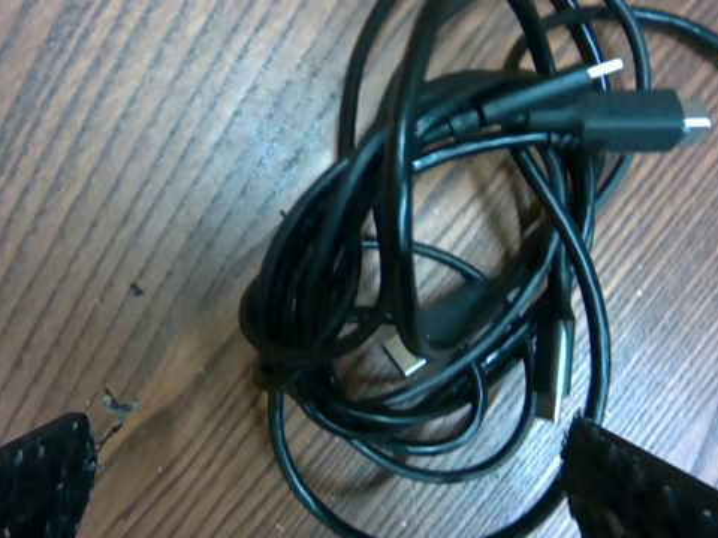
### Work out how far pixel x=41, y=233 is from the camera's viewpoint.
145 mm.

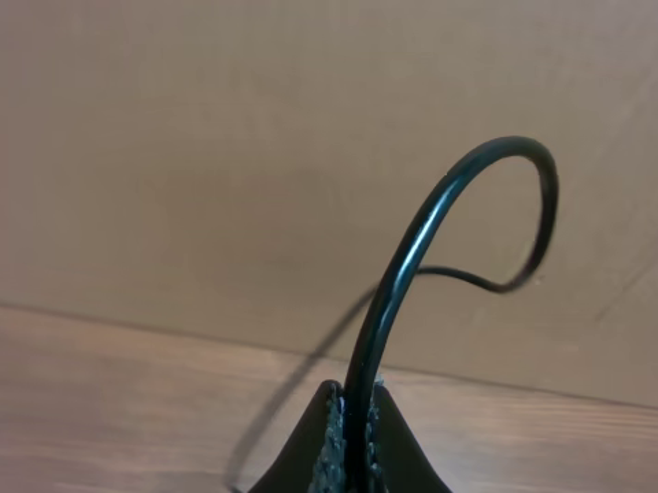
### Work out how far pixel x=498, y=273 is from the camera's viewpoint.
471 mm.

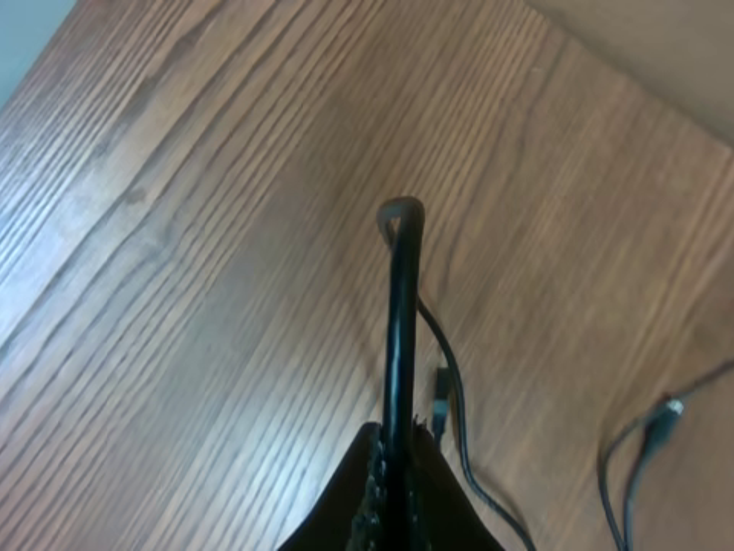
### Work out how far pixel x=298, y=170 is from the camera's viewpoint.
304 mm.

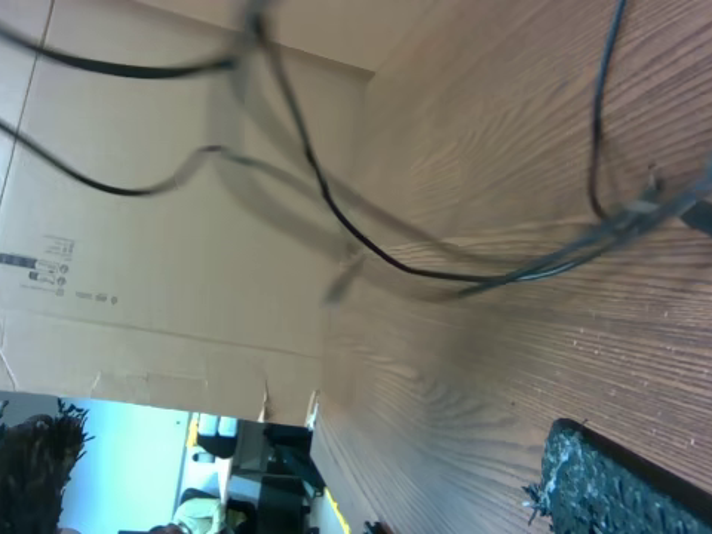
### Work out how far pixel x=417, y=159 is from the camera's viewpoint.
697 mm.

